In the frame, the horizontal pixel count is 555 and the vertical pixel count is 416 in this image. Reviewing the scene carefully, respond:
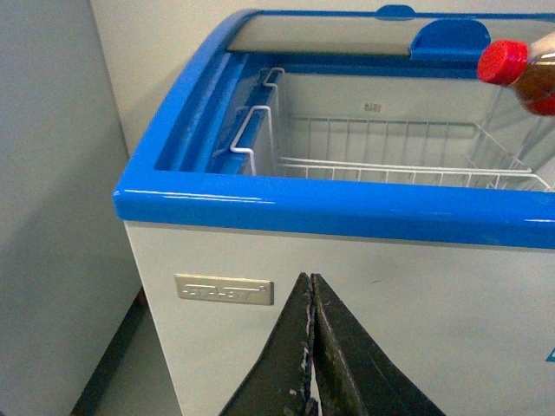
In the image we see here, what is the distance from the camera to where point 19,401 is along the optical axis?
575mm

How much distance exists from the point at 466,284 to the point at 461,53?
258mm

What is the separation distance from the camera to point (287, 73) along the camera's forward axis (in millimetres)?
658

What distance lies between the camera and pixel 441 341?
0.259 meters

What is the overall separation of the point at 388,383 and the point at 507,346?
25.7 centimetres

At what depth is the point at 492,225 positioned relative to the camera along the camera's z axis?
195 mm

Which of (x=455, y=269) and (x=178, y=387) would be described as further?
(x=178, y=387)

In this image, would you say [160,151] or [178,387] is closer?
[160,151]

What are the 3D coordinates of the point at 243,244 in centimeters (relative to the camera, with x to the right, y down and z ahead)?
(-2.2, 2.0, 22.4)

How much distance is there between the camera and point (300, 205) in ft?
0.658

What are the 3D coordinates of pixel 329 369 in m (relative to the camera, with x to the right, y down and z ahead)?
(0.011, 0.034, 0.074)

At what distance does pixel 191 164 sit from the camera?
10.14 inches

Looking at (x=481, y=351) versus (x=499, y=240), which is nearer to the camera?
(x=499, y=240)

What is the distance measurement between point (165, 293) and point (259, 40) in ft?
1.034

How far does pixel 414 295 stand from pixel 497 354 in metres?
0.096

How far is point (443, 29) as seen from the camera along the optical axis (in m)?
0.349

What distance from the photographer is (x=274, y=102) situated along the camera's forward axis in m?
0.504
